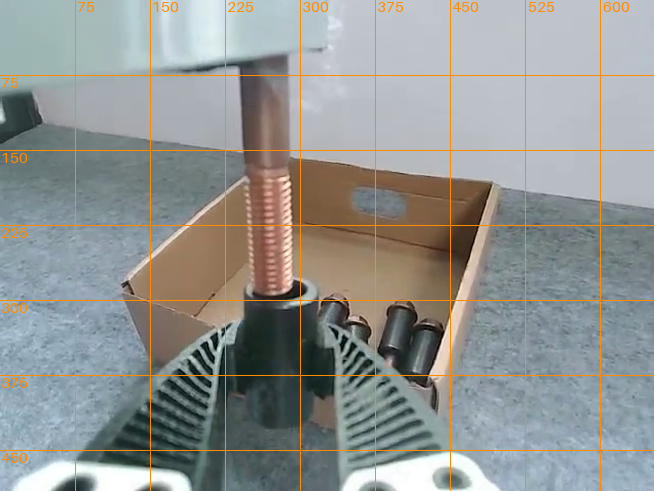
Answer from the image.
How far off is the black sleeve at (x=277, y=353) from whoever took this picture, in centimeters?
Close to 11.2 cm.
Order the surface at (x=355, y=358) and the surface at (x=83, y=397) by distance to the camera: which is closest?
That would be the surface at (x=355, y=358).
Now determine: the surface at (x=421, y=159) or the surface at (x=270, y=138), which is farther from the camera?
The surface at (x=421, y=159) is the more distant one.
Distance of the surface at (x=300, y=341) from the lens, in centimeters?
11.3 cm from the camera.
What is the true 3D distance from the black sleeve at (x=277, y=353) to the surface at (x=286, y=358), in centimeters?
About 0.3 cm apart.
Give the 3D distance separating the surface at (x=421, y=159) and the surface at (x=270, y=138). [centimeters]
approx 41.5 cm
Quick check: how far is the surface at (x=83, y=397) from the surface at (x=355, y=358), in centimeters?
Around 25.6 cm, point to point.
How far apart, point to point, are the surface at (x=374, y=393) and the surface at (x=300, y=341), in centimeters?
roughly 2.5 cm
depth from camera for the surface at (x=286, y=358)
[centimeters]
11.3 cm.
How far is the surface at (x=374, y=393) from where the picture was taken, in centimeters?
The camera is 9.6 cm from the surface at (x=374, y=393).
